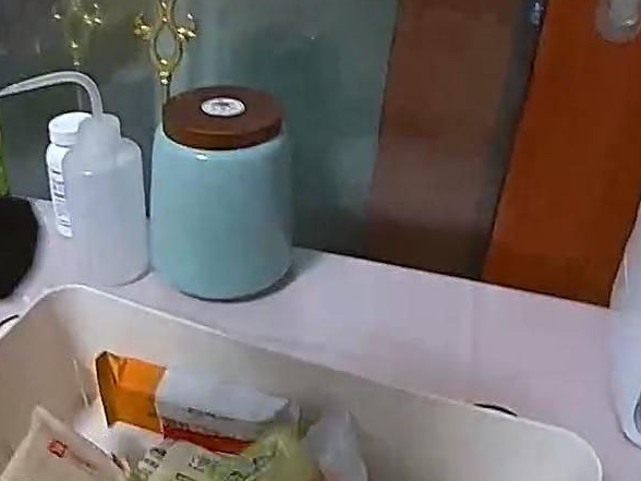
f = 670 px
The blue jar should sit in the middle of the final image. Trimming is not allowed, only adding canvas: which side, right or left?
Left
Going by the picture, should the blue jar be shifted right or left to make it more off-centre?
Left
